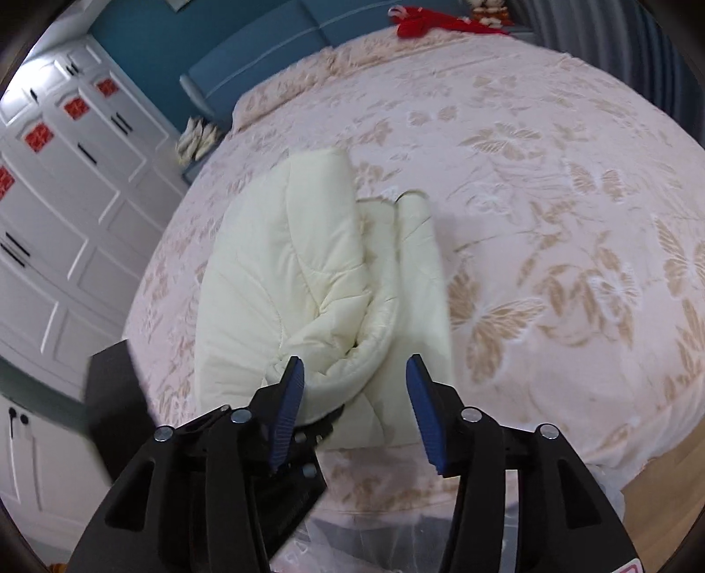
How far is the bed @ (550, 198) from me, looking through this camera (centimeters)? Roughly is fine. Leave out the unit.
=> 26
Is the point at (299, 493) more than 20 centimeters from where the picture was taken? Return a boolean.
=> false
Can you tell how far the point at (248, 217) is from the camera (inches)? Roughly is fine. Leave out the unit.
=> 9
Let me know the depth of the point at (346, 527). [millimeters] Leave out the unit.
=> 190
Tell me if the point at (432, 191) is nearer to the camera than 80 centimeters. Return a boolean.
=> true
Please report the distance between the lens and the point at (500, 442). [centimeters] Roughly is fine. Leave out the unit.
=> 6
